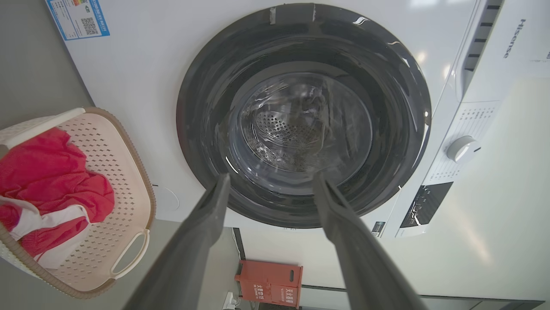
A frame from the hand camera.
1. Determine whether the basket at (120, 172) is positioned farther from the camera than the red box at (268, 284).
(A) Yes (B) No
(B) No
